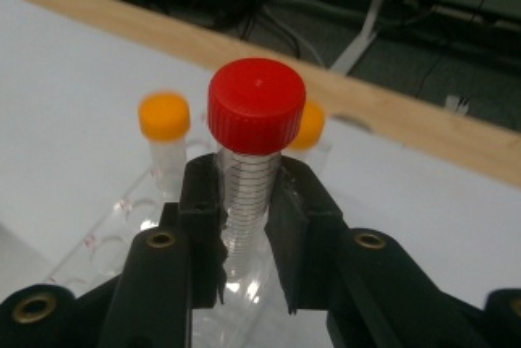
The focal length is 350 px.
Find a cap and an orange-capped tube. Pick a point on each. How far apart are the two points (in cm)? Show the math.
Cap: at (256, 91), depth ≈ 6.3 cm
Orange-capped tube: at (164, 107), depth ≈ 14.2 cm
Difference across the image ≈ 2.9 cm
Depth difference = 14.2 − 6.3 = 7.9 cm
Total distance = √(difference across the image² + depth difference²) = √(2.9² + 7.9²) = 8.4 cm
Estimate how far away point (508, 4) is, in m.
1.251
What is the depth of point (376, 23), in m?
1.634
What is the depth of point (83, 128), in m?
0.310
